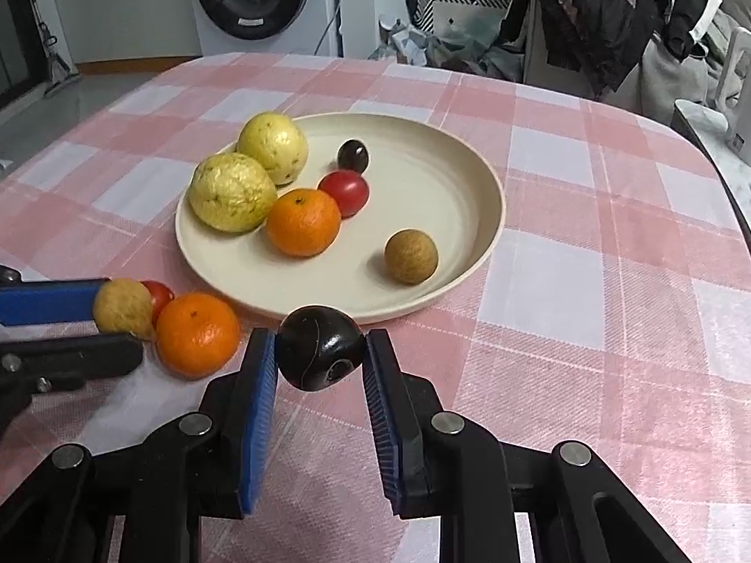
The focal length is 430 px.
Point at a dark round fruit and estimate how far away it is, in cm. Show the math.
Position in the image: (320, 347)
Edges: (285, 379), (348, 316)
Size in the image = sqrt((348 - 285)^2 + (379 - 316)^2) = 89 px
Physical size: about 2.6 cm
Depth = focal length * physical size / size in the image = 430 * 2.6 / 89 = 12.6 cm
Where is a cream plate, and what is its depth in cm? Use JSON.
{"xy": [479, 205], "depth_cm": 25.6}
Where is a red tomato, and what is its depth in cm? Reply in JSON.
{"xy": [346, 193], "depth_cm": 25.5}
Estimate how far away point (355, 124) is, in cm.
33.1
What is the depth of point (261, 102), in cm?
43.5
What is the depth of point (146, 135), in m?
0.407
